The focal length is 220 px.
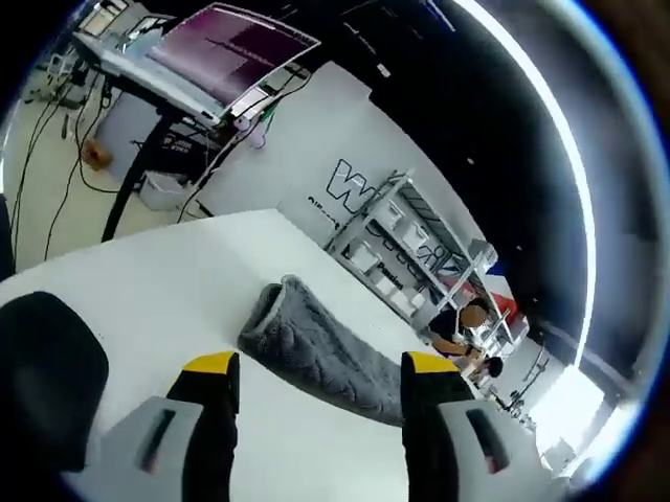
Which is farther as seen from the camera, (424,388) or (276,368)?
(276,368)

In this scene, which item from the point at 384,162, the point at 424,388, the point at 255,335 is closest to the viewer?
the point at 424,388

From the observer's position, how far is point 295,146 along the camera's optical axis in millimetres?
2444

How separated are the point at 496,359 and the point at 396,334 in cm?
210.3

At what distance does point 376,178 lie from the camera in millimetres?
2737

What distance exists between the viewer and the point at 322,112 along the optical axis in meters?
2.35

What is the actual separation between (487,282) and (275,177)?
416.6 cm

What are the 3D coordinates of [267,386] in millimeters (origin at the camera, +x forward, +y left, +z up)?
(146, 48, -105)

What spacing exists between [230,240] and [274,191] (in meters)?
2.40

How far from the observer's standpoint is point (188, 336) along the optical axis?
0.13m

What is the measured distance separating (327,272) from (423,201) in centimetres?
205.9

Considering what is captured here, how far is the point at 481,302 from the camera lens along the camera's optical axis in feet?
4.80

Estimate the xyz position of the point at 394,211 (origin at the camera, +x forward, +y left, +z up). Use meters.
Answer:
(2.301, -0.716, 0.447)

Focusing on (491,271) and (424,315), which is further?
(491,271)

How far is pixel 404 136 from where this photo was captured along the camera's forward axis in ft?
8.68

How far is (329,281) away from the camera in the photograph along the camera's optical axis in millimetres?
638

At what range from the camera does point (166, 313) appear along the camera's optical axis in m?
0.12

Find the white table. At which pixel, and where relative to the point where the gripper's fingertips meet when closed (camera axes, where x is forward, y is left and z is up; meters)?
[158,282], offset (0.016, 0.135, 0.026)
